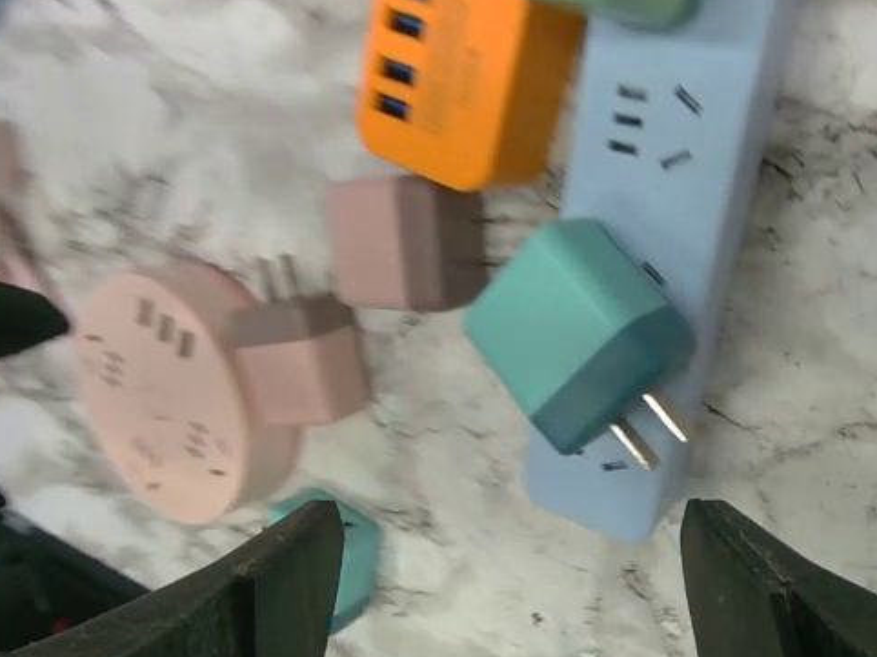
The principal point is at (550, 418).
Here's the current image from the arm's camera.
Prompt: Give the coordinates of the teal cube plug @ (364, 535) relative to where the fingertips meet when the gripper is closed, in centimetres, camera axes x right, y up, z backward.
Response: -6.7, -2.8, -16.5

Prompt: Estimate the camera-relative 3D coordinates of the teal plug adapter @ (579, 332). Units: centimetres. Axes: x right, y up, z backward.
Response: 0.7, 2.0, -18.6

